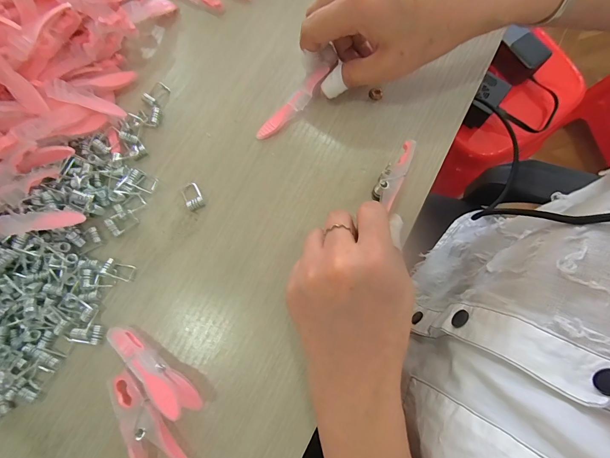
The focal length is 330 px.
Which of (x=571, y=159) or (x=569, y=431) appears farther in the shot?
(x=571, y=159)

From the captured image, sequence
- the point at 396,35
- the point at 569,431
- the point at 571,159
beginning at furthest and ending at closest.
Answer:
the point at 571,159 > the point at 396,35 > the point at 569,431

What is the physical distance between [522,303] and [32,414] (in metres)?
0.346

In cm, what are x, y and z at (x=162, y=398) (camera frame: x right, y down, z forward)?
(-8.9, 10.6, 20.4)

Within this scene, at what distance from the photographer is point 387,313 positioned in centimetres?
18.5

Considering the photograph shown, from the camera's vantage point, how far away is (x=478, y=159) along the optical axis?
1.850ft

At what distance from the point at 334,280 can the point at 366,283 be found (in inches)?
0.69

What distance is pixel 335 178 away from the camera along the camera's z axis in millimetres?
266

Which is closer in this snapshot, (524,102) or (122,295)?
(122,295)

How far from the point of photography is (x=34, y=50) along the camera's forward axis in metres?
0.245

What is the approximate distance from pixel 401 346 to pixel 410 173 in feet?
0.452

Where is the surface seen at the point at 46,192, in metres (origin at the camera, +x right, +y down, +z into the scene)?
(-0.195, -0.028, 0.246)

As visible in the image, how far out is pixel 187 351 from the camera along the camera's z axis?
0.778 feet

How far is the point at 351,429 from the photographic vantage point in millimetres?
184

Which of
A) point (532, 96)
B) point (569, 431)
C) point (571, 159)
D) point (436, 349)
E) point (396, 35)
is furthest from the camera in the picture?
point (571, 159)

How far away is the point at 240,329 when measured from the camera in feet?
0.793

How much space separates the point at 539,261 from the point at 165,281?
263 mm

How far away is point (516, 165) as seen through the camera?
391mm

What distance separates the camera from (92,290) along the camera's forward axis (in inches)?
9.62

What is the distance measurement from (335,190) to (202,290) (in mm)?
130

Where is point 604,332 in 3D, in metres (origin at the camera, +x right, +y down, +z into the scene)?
(0.163, 0.057, 0.178)

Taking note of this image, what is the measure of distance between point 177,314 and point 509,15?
1.011 ft

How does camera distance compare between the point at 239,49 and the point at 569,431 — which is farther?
the point at 239,49
